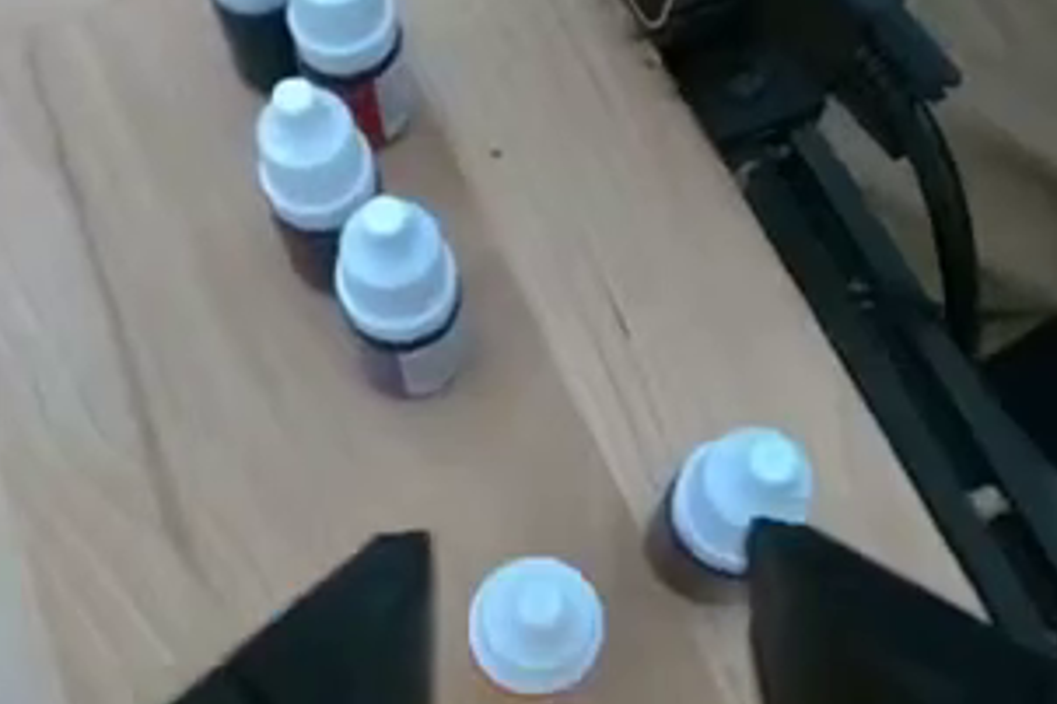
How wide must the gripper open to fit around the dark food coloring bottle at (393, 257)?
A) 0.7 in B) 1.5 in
A
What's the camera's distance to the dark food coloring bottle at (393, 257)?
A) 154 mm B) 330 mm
A
